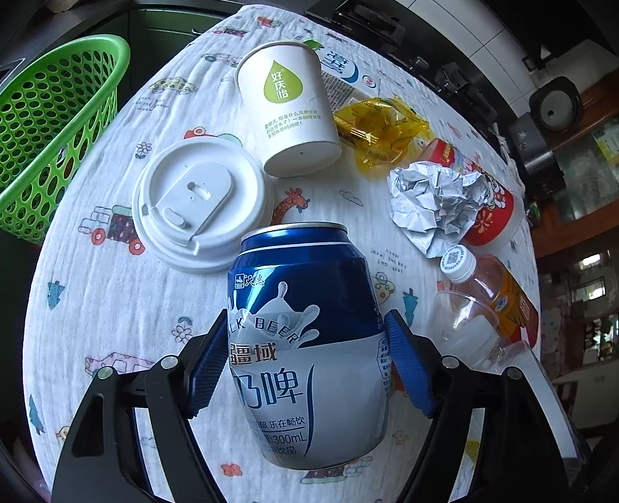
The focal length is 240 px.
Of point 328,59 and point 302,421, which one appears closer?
point 302,421

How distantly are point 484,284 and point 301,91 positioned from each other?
0.20 metres

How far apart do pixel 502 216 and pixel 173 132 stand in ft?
0.97

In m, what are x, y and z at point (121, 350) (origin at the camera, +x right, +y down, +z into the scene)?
(-0.105, 0.055, 0.098)

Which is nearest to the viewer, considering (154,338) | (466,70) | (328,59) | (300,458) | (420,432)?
(300,458)

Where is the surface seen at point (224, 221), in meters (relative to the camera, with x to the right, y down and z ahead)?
(-0.047, -0.016, 0.129)

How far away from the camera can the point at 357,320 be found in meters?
0.09

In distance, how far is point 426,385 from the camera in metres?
0.07

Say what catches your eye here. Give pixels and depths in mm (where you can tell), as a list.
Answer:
- white lid [197, 203]: 123 mm
- paper cup [288, 109]: 124 mm
- patterned tablecloth [111, 310]: 101 mm
- green basket [51, 124]

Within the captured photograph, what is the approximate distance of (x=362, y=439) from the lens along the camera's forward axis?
0.08 m

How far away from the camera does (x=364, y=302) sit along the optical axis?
9.8 cm

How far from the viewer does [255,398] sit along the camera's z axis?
0.08m

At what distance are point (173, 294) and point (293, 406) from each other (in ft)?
0.29

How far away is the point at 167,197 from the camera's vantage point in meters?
0.12

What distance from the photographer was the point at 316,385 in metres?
0.08

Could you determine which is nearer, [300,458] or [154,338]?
[300,458]

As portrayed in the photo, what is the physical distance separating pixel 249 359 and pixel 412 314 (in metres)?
0.15

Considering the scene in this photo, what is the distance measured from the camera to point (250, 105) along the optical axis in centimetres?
13.3
